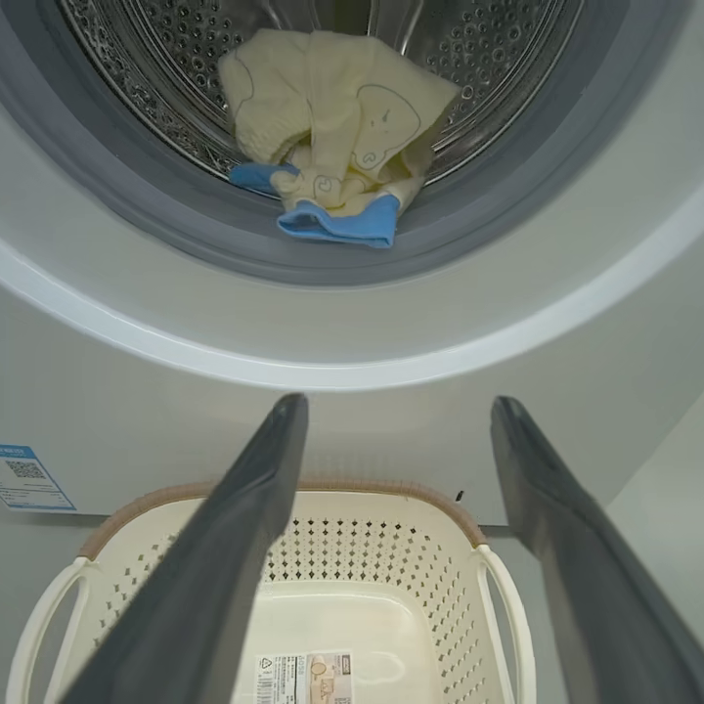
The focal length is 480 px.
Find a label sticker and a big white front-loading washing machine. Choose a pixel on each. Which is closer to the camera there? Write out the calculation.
Label sticker: pixel (295, 678), depth: about 38.6 cm
Big white front-loading washing machine: pixel (87, 304), depth: about 29.1 cm
Depths: 29.1 < 38.6
Closer: big white front-loading washing machine
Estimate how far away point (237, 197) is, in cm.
30.1
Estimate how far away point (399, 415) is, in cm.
35.3
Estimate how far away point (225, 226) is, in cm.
26.8
